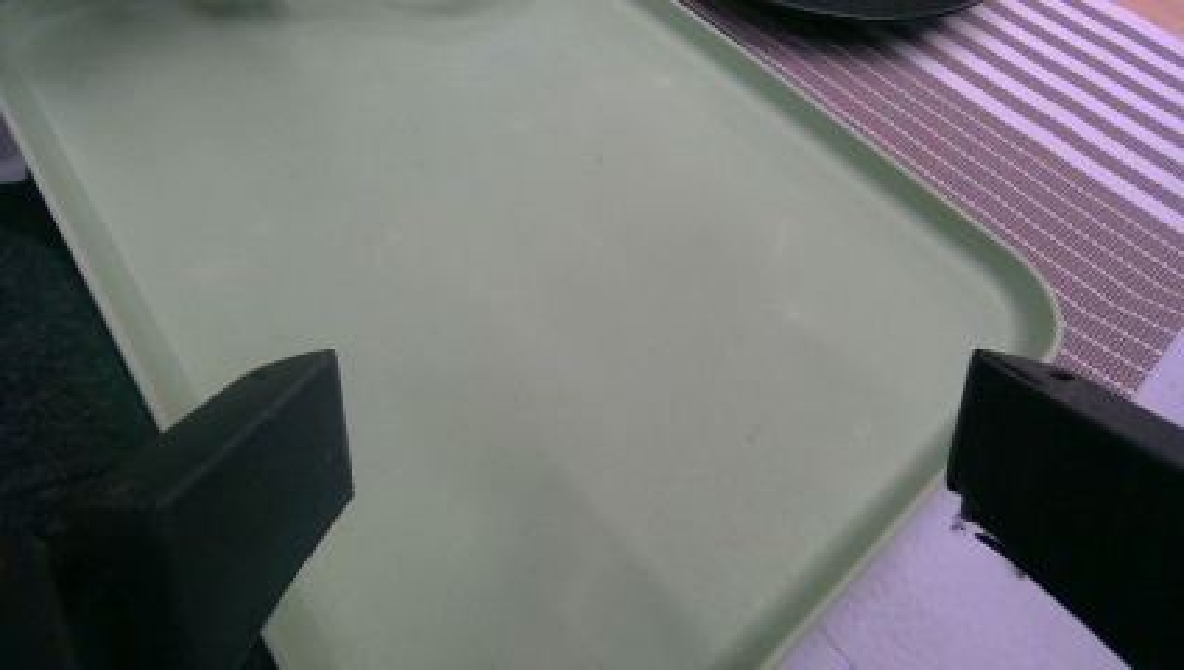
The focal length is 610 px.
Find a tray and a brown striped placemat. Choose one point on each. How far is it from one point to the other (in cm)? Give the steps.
Tray: at (652, 302), depth ≈ 21.5 cm
Brown striped placemat: at (1017, 96), depth ≈ 29.5 cm
Difference in the image plane ≈ 21.6 cm
Depth difference = 29.5 - 21.5 = 8.0 cm
Distance = sqrt(difference in the image plane^2 + depth difference^2) = sqrt(21.6^2 + 8.0^2) = 23.0 cm
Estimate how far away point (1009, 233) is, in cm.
24.9
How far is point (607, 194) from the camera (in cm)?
24.0
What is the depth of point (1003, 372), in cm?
8.4
